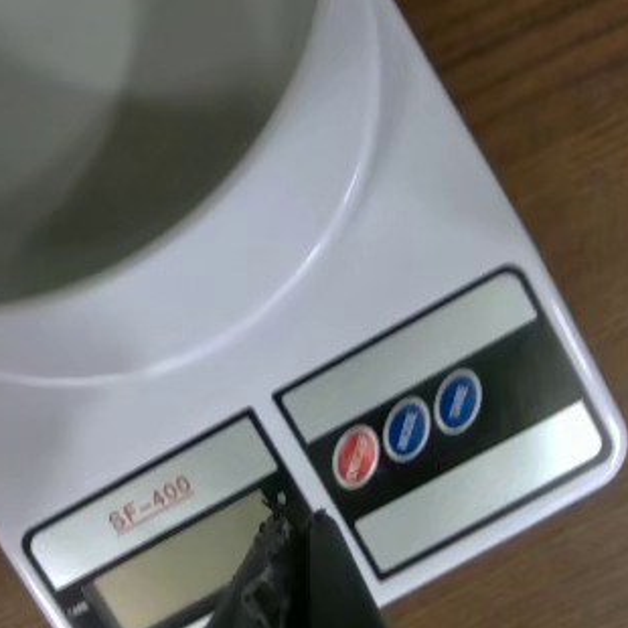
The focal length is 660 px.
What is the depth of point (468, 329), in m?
0.161
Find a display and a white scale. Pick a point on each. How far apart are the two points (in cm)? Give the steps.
Display: pixel (171, 578), depth: about 16.6 cm
White scale: pixel (327, 359), depth: about 16.1 cm
Offset across the image: about 6.8 cm
Depth offset = 16.6 - 16.1 = 0.5 cm
Straight-line distance = sqrt(offset across the image^2 + depth offset^2) = sqrt(6.8^2 + 0.5^2) = 6.8 cm
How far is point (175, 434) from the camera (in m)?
0.163
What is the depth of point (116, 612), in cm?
16.7
